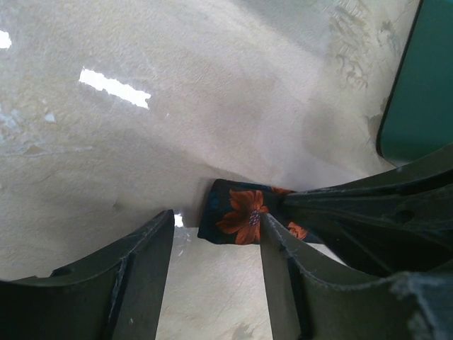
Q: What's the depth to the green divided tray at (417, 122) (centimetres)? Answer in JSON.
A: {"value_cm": 23.9}
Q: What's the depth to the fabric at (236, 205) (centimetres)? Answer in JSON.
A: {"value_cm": 16.2}
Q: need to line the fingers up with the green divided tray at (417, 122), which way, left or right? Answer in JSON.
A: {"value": "right"}
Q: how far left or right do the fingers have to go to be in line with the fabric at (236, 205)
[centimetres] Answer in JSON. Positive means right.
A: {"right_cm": 1.2}
